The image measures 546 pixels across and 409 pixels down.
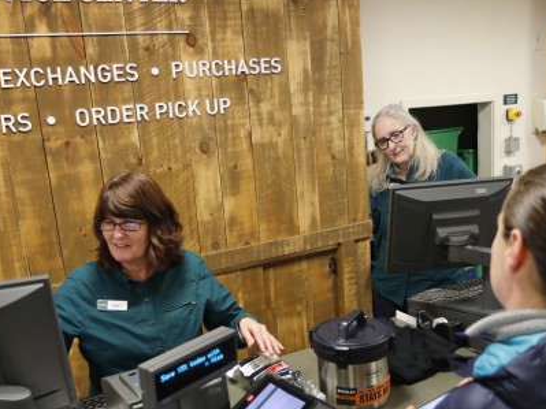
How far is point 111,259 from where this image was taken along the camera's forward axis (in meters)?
1.97

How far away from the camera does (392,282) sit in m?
2.85

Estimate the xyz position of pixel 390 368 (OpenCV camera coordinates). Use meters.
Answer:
(0.36, 0.51, 1.75)

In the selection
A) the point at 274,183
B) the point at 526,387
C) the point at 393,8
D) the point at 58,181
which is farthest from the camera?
the point at 393,8

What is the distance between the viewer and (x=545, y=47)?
4.44m

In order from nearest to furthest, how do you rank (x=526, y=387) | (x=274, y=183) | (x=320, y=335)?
(x=526, y=387), (x=320, y=335), (x=274, y=183)

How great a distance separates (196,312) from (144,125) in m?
1.12

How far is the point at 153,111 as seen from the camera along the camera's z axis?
2.82 meters

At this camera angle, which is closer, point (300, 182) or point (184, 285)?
point (184, 285)

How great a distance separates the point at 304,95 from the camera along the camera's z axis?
317 cm

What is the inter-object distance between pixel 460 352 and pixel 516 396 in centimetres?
114

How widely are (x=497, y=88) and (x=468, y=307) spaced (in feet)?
9.17

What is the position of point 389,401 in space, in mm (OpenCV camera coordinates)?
(340, 576, 1658)

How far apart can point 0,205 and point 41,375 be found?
1.50 metres

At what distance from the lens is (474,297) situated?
200 cm

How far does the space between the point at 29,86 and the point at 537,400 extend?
7.79ft

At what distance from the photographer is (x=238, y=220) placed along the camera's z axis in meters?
3.08

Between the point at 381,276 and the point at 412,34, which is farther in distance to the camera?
the point at 412,34

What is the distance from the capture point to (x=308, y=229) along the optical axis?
3.27 meters

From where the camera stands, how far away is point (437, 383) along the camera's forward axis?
5.72 ft

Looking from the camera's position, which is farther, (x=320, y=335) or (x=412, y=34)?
(x=412, y=34)

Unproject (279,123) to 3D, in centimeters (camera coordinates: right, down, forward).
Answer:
(4, -42, 313)

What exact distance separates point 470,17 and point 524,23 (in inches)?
22.2
